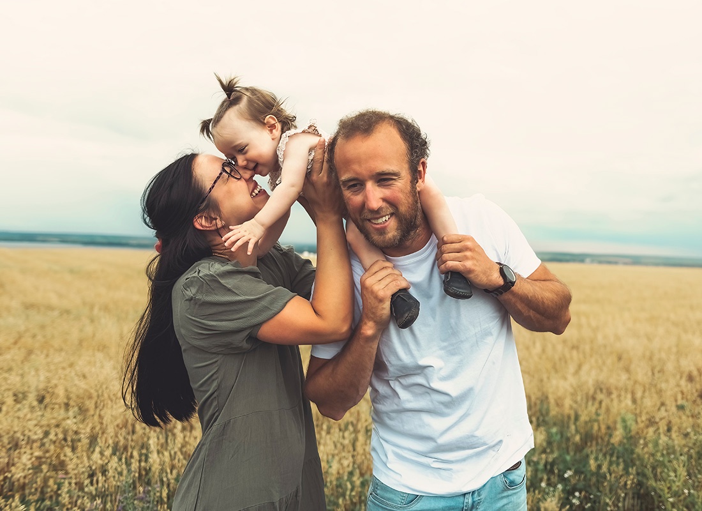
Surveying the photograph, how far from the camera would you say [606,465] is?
4.28 m

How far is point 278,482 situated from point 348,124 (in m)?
1.62

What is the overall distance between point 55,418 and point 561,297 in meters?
4.72

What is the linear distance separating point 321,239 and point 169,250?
27.4 inches

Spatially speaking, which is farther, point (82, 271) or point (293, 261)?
point (82, 271)

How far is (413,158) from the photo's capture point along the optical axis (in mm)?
2562

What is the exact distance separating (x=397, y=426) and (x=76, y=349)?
657 cm

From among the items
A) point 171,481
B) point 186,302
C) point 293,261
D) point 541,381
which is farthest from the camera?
point 541,381

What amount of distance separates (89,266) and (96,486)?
22479 mm

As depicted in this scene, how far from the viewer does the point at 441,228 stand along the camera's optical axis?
255 cm

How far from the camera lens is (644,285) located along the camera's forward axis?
23.9 m

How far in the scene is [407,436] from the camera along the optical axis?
8.23 feet

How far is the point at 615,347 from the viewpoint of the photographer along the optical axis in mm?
8820

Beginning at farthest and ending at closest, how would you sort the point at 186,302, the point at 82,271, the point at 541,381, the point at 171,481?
the point at 82,271 → the point at 541,381 → the point at 171,481 → the point at 186,302

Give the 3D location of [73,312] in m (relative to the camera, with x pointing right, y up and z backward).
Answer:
(-5.62, -1.14, -10.84)

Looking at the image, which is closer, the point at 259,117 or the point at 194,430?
the point at 259,117

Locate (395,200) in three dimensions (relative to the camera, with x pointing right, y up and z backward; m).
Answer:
(0.20, 0.25, -2.42)

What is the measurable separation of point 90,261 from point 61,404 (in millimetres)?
25197

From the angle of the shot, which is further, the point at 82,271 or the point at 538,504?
the point at 82,271

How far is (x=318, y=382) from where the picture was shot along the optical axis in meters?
2.57

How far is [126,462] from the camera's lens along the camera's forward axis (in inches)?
178

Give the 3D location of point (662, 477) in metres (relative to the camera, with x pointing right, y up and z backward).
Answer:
(2.44, -1.73, -4.19)

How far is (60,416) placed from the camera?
16.5 ft
